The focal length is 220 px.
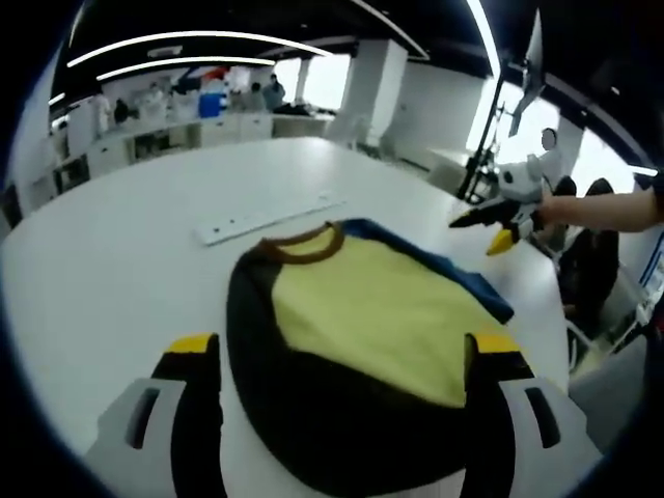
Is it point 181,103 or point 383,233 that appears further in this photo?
point 181,103

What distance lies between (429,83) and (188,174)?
15.746 feet

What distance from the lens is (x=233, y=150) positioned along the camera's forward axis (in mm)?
645

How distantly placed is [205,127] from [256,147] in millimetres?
1409

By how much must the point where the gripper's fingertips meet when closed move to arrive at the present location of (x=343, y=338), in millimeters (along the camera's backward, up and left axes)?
(-49, -28, -5)

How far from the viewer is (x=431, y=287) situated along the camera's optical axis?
0.264 metres

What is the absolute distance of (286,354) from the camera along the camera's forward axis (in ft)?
0.512

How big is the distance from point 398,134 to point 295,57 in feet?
11.776

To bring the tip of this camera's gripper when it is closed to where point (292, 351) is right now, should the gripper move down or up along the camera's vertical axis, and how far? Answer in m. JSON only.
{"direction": "down", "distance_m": 0.034}

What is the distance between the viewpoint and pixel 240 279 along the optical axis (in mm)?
214

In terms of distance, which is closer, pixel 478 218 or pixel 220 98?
pixel 478 218

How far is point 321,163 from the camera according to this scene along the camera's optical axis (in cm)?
65.7

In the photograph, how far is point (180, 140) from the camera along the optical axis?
280.8cm

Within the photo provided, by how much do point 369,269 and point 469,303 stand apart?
5.46 inches

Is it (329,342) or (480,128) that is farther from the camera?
(480,128)

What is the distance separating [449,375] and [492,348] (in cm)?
10.8

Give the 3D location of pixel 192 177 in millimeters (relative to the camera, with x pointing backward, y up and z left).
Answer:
(-431, 162, 360)

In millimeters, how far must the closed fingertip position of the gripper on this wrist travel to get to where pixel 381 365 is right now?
67

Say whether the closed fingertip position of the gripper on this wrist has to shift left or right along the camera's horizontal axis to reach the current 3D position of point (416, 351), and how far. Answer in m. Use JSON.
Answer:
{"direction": "right", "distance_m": 0.073}

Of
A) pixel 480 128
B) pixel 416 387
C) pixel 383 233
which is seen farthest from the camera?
pixel 480 128

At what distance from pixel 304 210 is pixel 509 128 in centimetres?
188.9

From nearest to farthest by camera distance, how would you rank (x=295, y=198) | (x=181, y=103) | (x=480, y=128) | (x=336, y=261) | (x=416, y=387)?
(x=416, y=387), (x=336, y=261), (x=295, y=198), (x=181, y=103), (x=480, y=128)

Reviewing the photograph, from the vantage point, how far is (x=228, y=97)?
3.397m

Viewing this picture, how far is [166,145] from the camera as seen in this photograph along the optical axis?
2.867 m

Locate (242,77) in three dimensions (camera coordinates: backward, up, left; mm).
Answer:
(-4192, 4477, 2632)

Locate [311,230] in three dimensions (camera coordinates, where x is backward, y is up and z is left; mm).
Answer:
(-337, 21, 44)

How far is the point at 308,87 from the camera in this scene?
4485 millimetres
